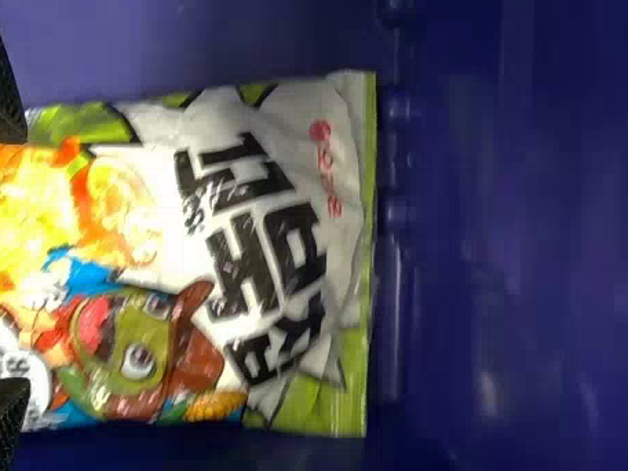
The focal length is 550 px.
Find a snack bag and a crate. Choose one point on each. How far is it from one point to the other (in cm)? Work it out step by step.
Snack bag: at (146, 248), depth ≈ 21.3 cm
Crate: at (532, 234), depth ≈ 18.6 cm
Offset in the image plane ≈ 13.7 cm
Depth offset = 21.3 - 18.6 = 2.7 cm
Total distance = sqrt(offset in the image plane^2 + depth offset^2) = sqrt(13.7^2 + 2.7^2) = 14.0 cm
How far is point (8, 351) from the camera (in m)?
0.214
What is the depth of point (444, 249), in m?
0.239
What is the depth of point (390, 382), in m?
0.282
